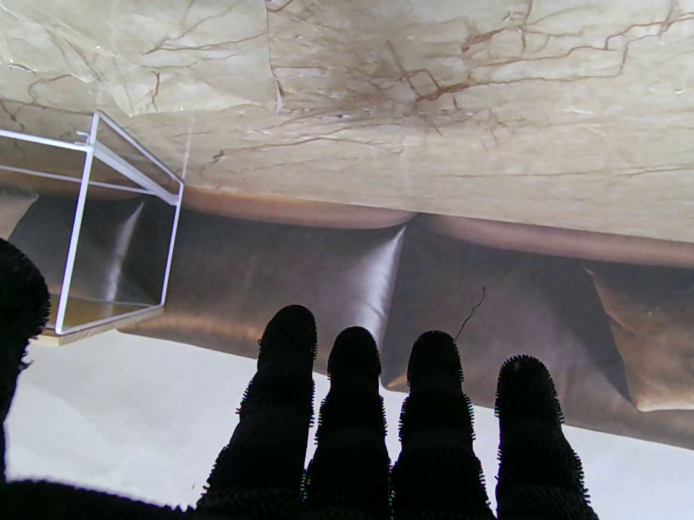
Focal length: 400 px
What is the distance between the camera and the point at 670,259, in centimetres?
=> About 42.6 cm.
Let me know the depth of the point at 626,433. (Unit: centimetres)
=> The camera is 39.7 cm from the point at 626,433.
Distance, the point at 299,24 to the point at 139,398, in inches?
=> The distance is about 20.1 in.
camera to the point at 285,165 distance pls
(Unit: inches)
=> Close to 14.9 in.
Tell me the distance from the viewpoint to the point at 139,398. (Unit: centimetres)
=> 51.2 cm, roughly.
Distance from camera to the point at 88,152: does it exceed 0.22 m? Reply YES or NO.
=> YES
